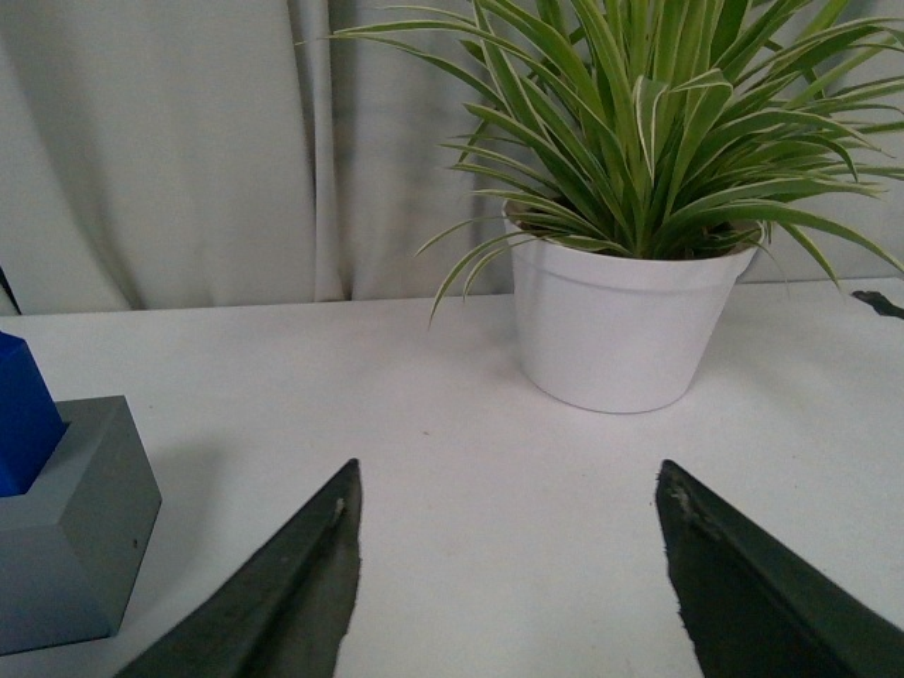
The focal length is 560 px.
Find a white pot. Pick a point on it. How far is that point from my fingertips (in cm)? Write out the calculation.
Where the fingertips would meet: at (496, 472), depth ≈ 10.0 cm
White pot: at (613, 331), depth ≈ 37.5 cm
Ahead = object depth - fingertip depth = 37.5 - 10.0 = 27.5 cm
Right of the fingertips ≈ 10.0 cm
Down from the fingertips ≈ -3.2 cm
Straight-line distance = √(ahead² + right² + down²) = √(27.5² + 10.0² + (-3.2)²) = 29.4 cm
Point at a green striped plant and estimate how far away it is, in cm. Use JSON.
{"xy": [673, 120], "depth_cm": 32.3}
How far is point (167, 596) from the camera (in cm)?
29.0
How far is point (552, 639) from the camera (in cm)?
26.9
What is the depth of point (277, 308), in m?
0.57
